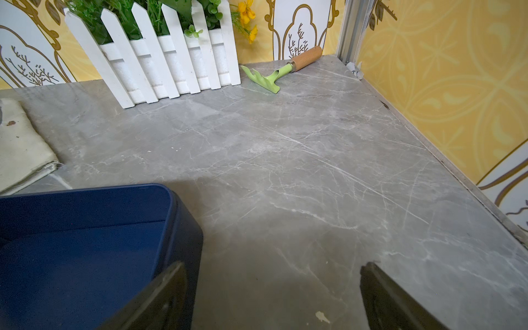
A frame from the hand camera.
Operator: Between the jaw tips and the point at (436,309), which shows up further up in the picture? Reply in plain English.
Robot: In the picture, the jaw tips appear further up.
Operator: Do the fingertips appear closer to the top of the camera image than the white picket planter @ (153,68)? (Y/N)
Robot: N.
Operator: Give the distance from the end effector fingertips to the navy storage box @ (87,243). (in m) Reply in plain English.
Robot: Measured from the fingertips, the navy storage box @ (87,243) is 0.180 m away.
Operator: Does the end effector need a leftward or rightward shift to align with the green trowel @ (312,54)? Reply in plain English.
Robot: Relative to the end effector, the green trowel @ (312,54) falls on the right.
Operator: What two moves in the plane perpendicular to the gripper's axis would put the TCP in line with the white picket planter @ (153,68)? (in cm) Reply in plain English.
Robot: To center the white picket planter @ (153,68) on the tool axis, the gripper moves 18.2 cm to the left and 8.6 cm up.
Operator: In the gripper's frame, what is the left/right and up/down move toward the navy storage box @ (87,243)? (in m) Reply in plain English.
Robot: Aligning the claw with the navy storage box @ (87,243) in the gripper's frame takes 0.164 m to the left and 0.046 m down.
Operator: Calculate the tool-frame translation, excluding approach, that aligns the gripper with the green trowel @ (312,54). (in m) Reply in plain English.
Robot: To center the green trowel @ (312,54) on the tool axis, the gripper moves 0.093 m to the right and 0.109 m up.
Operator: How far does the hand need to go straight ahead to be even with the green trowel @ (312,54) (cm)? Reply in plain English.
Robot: In the pointing direction, the distance still to close between the jaws and the green trowel @ (312,54) is 39.4 cm.
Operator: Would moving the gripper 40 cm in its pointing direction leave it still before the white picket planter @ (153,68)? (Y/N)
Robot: N
